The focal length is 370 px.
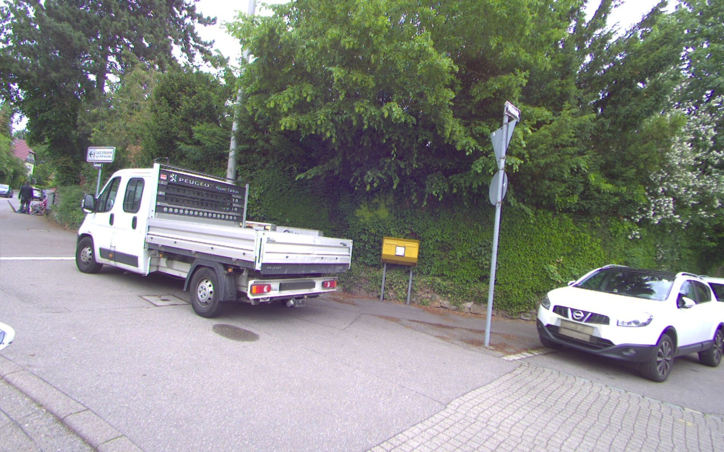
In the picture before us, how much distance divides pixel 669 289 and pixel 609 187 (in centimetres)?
283

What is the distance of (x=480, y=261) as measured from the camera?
28.9ft

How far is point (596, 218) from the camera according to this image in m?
9.24

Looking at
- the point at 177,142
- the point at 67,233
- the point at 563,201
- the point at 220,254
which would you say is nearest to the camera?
the point at 220,254

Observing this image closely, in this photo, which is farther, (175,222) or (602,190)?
(602,190)

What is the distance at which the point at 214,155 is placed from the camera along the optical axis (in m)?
10.3

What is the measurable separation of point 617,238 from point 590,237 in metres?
1.05

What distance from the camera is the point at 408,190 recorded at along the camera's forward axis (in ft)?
29.5

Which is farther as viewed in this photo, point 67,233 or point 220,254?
point 67,233

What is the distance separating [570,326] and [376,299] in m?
4.41

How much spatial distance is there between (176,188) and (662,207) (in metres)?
11.4

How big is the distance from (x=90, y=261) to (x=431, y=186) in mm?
7295

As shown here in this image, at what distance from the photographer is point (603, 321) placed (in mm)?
5464

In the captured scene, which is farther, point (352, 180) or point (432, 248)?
point (432, 248)

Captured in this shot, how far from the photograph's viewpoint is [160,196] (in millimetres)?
6467

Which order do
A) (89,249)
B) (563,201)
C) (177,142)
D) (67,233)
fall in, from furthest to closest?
(67,233) > (177,142) > (563,201) > (89,249)

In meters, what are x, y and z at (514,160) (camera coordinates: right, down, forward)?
(2.70, -1.30, 6.66)

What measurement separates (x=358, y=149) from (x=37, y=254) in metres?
8.14

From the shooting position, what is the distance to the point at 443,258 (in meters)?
8.90

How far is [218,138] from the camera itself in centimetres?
997

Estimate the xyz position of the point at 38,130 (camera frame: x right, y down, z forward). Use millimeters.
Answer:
(-14284, -4457, 16338)

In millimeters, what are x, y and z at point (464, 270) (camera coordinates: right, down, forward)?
(2399, 794, 8894)

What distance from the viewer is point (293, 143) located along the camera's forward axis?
8.64 m
